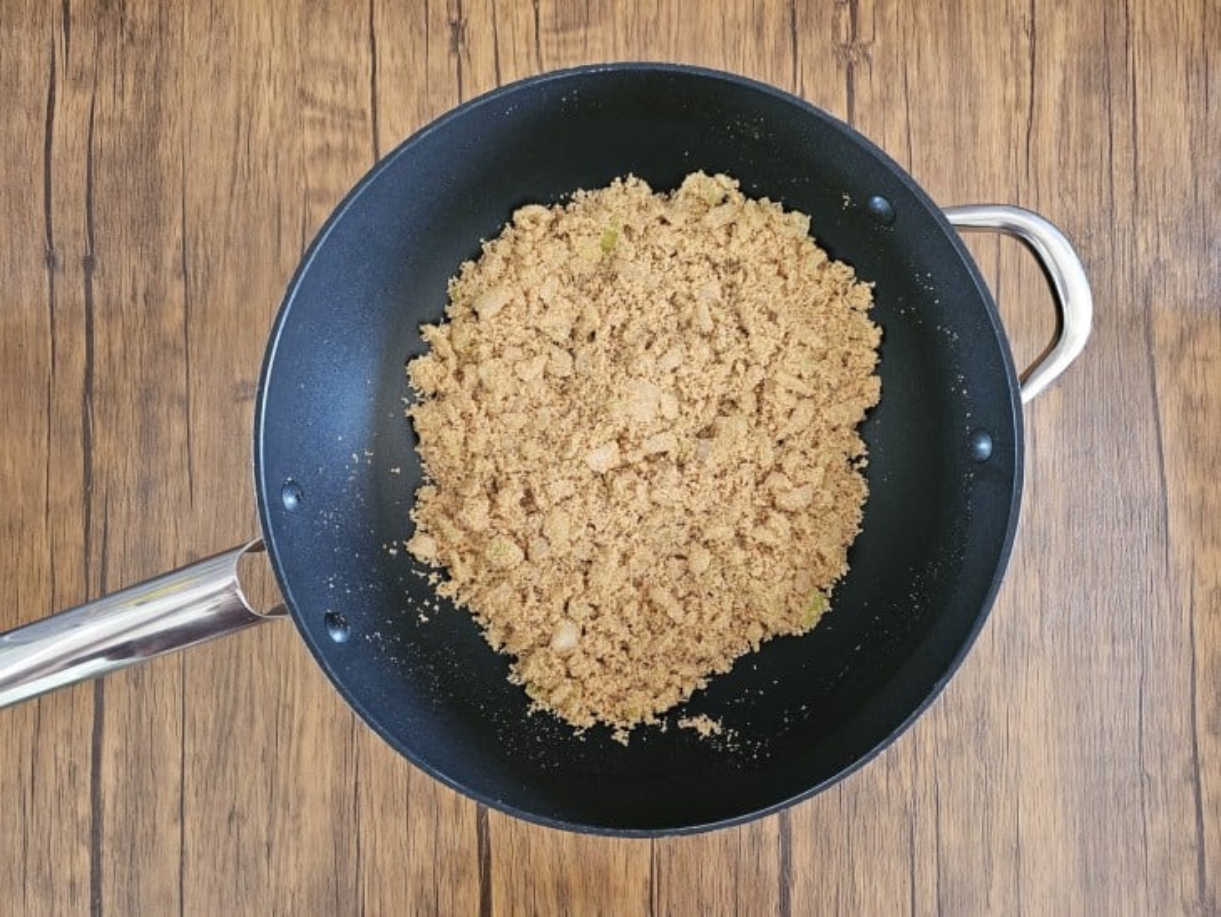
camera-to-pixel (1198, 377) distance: 75cm.
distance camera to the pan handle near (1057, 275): 67cm.
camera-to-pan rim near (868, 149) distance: 66cm.
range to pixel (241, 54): 75cm.
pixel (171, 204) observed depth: 75cm.
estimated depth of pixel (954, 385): 69cm.
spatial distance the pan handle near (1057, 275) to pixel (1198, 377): 12cm.
